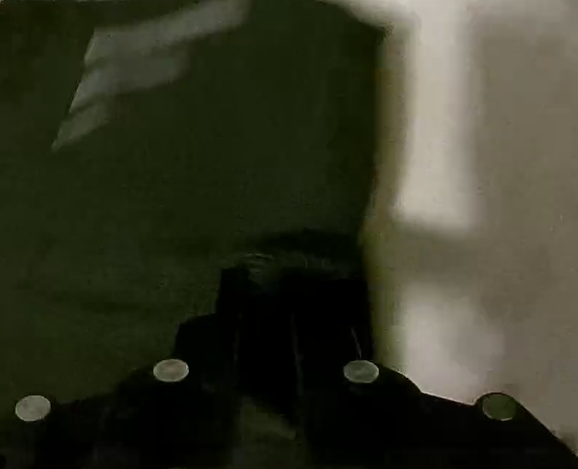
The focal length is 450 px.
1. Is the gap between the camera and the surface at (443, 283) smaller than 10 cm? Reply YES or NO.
NO
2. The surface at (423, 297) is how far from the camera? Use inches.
~6.6 in
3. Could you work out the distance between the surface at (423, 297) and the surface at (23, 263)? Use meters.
~0.207 m
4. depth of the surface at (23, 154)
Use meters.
~0.231 m
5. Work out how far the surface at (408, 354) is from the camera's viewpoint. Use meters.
~0.168 m
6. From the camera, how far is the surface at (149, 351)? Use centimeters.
~19.3 cm
